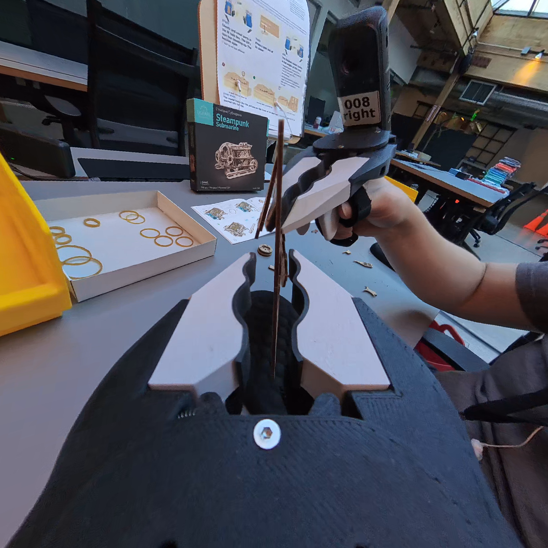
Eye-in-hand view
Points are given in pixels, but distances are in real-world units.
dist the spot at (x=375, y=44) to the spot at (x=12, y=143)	56 cm.
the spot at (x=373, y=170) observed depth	18 cm.
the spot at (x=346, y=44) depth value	18 cm.
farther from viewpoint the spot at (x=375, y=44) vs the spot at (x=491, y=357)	The spot at (x=491, y=357).
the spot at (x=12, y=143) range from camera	39 cm.
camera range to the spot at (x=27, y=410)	17 cm.
